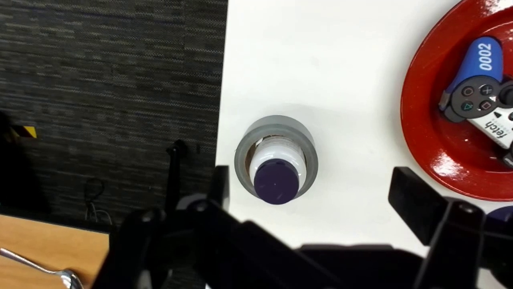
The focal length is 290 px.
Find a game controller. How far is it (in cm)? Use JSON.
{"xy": [476, 100], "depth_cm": 31.3}
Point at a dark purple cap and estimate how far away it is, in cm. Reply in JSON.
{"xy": [277, 179], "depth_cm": 29.8}
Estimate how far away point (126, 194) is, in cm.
135.3
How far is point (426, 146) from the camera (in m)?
0.359
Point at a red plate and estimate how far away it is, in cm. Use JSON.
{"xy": [455, 153], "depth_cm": 36.5}
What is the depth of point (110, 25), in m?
1.115
